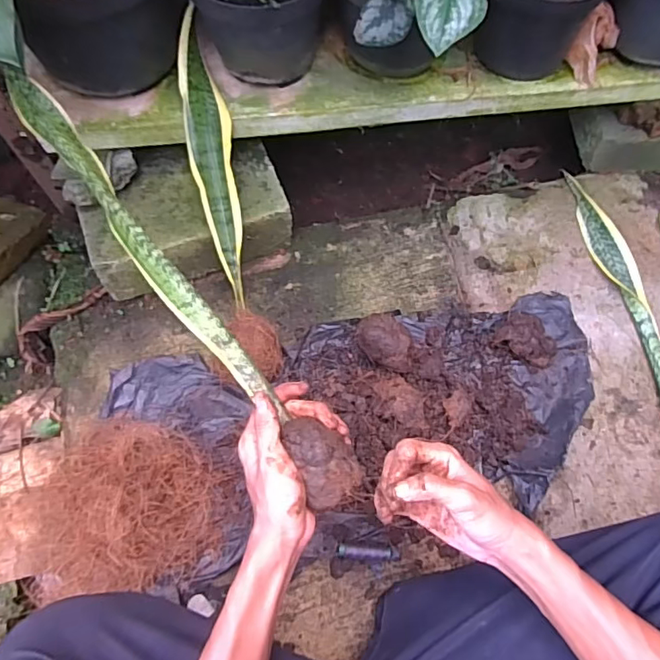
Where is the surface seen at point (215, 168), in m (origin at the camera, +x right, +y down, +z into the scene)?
(-0.137, -0.200, 0.671)

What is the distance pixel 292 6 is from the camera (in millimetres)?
604

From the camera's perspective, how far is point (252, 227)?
2.381ft

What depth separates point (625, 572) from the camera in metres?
0.392

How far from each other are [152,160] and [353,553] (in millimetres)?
602

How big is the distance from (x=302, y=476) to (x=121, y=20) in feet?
1.753

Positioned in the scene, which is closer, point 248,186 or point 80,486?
point 80,486

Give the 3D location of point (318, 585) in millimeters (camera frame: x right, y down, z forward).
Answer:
(-10, 294, 598)

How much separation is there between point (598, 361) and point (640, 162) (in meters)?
0.372

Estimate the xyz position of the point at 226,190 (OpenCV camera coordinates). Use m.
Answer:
(-0.123, -0.173, 0.670)

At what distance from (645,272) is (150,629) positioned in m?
0.774

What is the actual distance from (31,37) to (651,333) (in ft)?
2.770

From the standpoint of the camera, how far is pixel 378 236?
2.556 ft

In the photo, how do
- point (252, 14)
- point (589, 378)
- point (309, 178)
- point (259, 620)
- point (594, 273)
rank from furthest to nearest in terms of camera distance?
point (309, 178), point (594, 273), point (589, 378), point (252, 14), point (259, 620)

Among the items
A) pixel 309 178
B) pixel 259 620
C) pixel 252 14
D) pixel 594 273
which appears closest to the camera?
pixel 259 620

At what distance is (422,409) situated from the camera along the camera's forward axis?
24.82 inches

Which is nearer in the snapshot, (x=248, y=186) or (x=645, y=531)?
(x=645, y=531)

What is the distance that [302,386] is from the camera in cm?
43.5

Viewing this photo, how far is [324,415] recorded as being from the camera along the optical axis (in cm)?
42.6

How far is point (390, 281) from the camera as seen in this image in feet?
2.443

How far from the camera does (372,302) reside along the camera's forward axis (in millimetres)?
734

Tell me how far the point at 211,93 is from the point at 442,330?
0.426m
